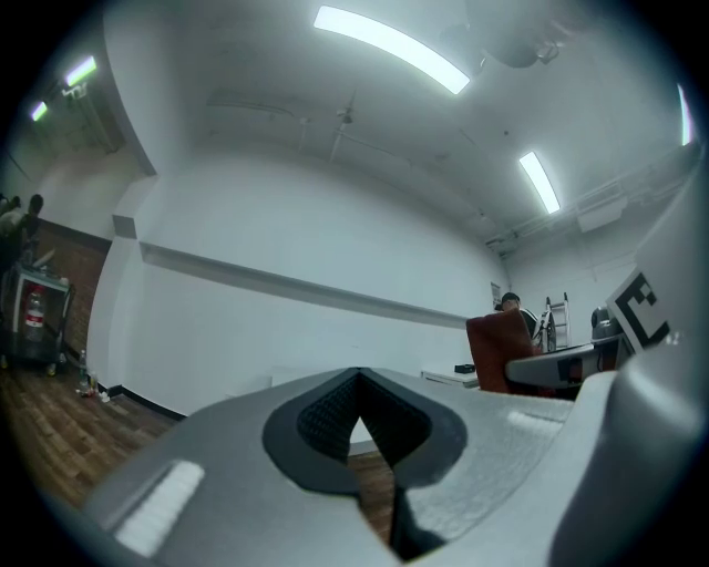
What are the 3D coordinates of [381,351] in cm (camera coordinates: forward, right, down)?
(158.8, 25.6, 68.7)

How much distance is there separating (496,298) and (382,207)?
269.5cm

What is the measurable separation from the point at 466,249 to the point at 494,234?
831 mm

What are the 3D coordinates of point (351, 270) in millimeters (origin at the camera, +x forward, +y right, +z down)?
(1550, -39, -114)

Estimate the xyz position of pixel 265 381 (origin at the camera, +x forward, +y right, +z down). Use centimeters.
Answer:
(113.5, -72.8, 79.5)

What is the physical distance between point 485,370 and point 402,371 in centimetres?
171.4

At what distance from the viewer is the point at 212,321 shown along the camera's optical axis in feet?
3.586

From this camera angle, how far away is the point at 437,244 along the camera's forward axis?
217.9 cm

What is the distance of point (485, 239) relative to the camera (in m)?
2.756

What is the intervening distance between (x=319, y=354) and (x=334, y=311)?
40.6 cm

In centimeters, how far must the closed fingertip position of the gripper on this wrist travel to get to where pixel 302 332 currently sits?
138.4

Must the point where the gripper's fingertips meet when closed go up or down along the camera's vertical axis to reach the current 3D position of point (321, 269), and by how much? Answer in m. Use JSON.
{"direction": "up", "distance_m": 0.170}

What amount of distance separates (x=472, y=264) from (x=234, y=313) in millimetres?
3273

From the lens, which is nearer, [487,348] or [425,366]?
[487,348]

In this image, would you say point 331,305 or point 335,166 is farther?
point 335,166

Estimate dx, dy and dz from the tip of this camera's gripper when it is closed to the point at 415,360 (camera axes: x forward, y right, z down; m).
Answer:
(1.605, 0.664, 0.817)

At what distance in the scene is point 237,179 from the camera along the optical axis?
51.41 inches

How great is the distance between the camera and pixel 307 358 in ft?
4.315

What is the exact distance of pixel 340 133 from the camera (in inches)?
56.26

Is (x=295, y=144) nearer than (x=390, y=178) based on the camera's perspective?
Yes

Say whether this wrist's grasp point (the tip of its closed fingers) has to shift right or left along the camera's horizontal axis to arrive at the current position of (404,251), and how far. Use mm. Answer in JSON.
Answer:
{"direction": "right", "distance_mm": 563}

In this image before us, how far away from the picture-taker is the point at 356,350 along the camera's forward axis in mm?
1496

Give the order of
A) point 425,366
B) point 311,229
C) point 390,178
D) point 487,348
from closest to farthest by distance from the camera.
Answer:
point 487,348
point 311,229
point 425,366
point 390,178

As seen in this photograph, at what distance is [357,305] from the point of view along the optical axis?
162.1 centimetres

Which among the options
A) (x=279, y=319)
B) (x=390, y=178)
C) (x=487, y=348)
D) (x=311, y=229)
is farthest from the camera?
(x=390, y=178)

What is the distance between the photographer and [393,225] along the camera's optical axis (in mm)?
1926

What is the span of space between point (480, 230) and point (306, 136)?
10.225ft
